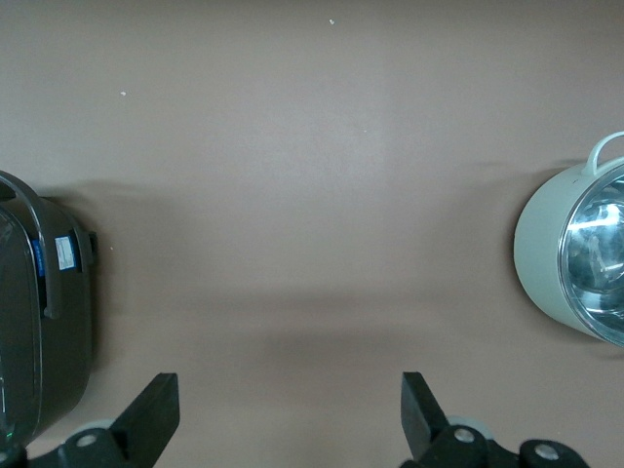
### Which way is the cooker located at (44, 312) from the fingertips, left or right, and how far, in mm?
It's 326 millimetres to the left.

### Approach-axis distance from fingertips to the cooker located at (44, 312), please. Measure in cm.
Looks like 29.5 centimetres.

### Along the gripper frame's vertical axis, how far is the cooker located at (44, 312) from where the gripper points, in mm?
You'd move 56 millimetres down.

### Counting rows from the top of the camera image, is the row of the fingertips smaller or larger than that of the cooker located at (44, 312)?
The row number is larger for the fingertips.

